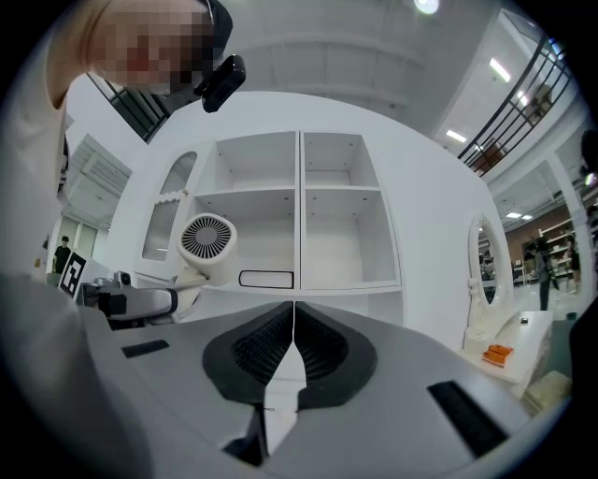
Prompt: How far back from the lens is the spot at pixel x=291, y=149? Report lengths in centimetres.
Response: 62

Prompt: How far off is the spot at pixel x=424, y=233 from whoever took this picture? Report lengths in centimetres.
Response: 63

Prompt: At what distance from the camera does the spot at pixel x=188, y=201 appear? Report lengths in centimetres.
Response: 44

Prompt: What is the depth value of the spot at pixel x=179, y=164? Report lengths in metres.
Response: 0.53

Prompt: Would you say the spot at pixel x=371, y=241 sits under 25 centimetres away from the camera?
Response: No.

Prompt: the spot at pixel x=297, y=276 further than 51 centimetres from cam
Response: No.

